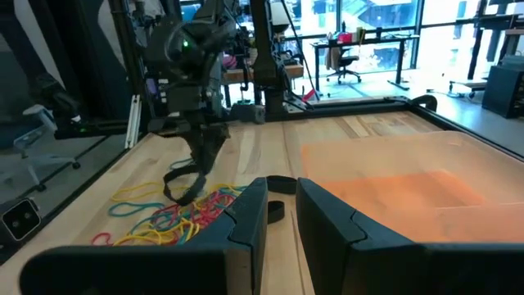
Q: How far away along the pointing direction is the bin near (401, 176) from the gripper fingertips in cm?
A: 28.9 cm
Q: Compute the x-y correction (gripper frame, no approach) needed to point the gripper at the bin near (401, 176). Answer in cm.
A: right 21.6 cm / down 14.1 cm
